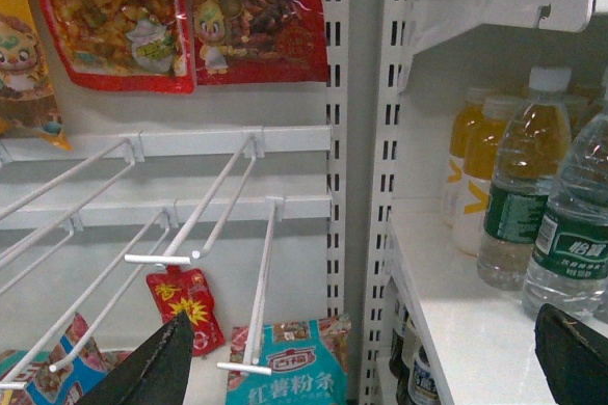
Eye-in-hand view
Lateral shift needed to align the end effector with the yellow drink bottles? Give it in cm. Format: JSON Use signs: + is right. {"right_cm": 15.6}
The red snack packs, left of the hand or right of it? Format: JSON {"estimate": "left"}
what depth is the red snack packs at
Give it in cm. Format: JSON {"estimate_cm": 42.8}
